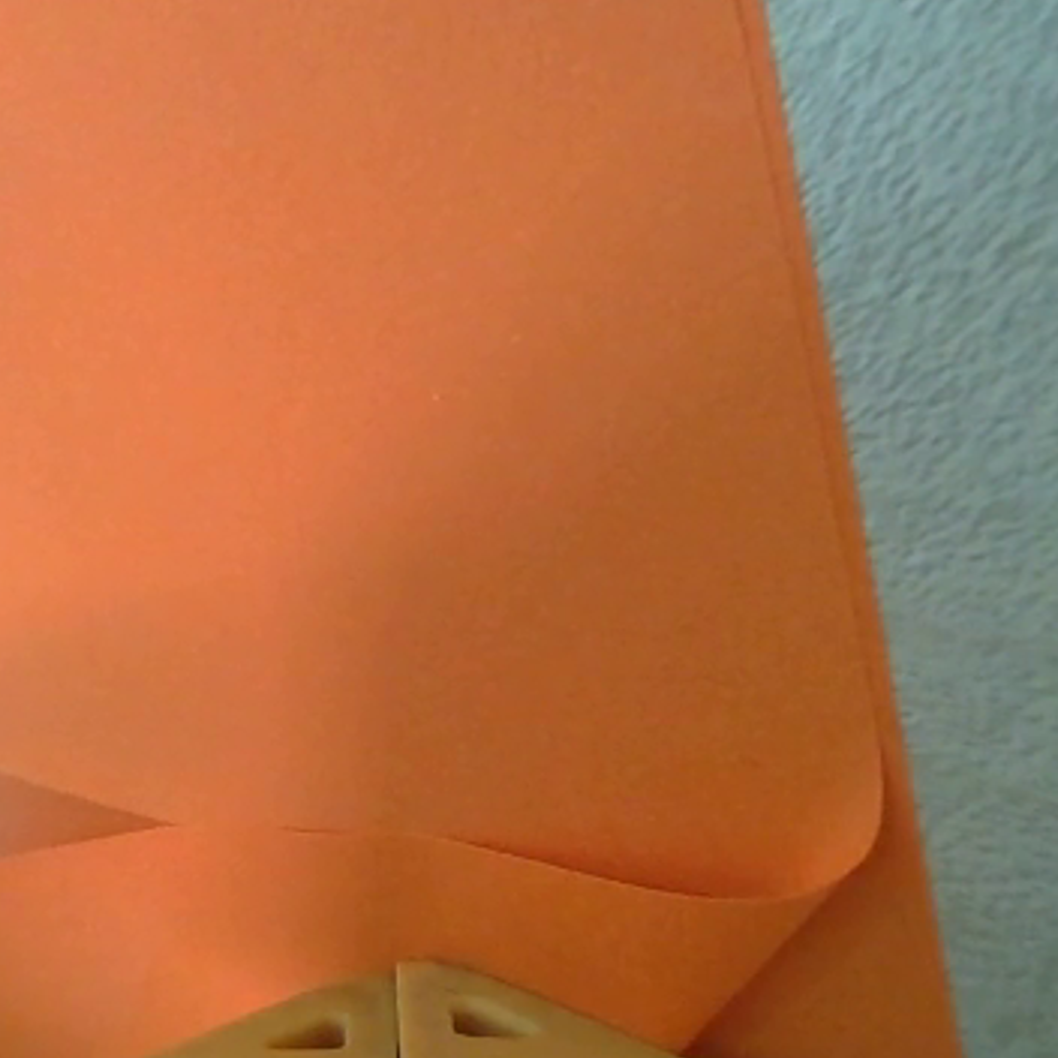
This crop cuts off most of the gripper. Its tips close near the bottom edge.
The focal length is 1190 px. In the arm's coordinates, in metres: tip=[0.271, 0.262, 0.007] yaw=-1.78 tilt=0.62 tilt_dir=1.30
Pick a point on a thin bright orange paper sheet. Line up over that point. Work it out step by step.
Thin bright orange paper sheet: at (266, 290)
Where the gripper would land: (414, 1020)
Gap right in the image ~ -0.010 m
Gap up in the image ~ 0.056 m
Image right, in the arm's axes = (cos(yaw), sin(yaw)) = (cos(-1.78), sin(-1.78)) = (-0.208, -0.978)
Image up, in the arm's axes = (-sin(yaw), cos(yaw)) = (0.978, -0.208)
Move = gap right * image right + gap up * image up = -0.010 * (-0.208, -0.978) + 0.056 * (0.978, -0.208) = (0.057, -0.002) m
New position = tip + move = (0.271, 0.262) + (0.057, -0.002) = (0.328, 0.260) m
Distance to move = sqrt(0.057**2 + (-0.002)**2) = 0.057 m
Lined up to begin with (within 0.02 m)? 0.057 >= 0.02, so no
